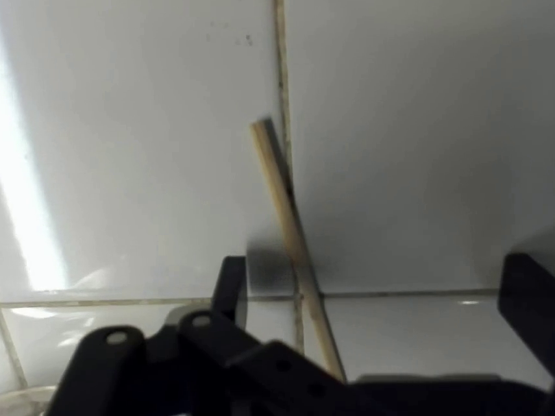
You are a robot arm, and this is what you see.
sensor-to-surface at (535,193) distance ... 6 inches
sensor-to-thin pale wooden stick located at (283,203) distance ... 6 inches
the thin pale wooden stick located at (283,203) ↔ the surface at (12,35) distance ... 4 inches
viewer distance to the surface at (12,35) ... 6 inches
